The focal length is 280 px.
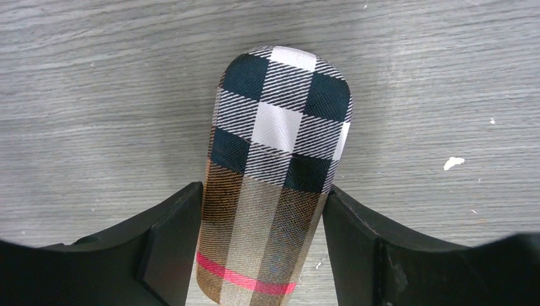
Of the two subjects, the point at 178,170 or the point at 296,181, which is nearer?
the point at 296,181

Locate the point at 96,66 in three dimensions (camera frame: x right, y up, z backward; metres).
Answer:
(-0.089, 0.047, -0.143)

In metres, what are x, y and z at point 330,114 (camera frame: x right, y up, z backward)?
(0.026, 0.017, -0.113)

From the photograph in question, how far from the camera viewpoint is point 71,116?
156 mm

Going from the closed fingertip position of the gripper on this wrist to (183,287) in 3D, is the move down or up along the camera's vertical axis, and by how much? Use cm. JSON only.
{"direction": "down", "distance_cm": 3.6}

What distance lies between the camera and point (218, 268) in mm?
148

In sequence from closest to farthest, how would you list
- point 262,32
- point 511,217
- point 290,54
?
point 290,54
point 262,32
point 511,217

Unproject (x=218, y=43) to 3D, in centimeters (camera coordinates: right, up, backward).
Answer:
(-2.3, 5.5, -13.4)

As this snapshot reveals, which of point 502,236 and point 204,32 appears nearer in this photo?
point 204,32

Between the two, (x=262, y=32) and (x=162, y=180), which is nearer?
(x=262, y=32)

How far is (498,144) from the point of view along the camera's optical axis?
0.144 m

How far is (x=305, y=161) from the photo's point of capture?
0.388 feet

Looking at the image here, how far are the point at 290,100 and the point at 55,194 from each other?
0.172 m

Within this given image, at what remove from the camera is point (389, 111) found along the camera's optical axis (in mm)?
141

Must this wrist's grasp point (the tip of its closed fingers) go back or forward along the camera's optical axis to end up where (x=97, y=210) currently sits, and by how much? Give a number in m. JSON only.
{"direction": "forward", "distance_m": 0.035}

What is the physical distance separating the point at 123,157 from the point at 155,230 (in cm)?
9.8

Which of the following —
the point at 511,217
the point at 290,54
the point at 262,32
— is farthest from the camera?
the point at 511,217

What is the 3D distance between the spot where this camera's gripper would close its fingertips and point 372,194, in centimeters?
6.7

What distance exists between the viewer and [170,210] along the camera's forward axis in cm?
10.3

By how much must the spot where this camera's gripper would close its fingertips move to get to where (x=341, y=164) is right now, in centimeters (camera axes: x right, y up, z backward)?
(4.5, 1.3, -0.7)

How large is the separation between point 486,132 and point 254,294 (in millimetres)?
150

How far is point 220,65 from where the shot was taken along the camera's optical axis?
13.8 centimetres

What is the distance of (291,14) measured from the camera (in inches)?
4.96

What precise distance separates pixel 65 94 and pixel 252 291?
149 mm

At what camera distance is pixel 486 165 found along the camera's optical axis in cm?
15.0

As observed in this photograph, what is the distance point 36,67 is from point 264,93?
0.423 ft

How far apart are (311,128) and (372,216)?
41mm
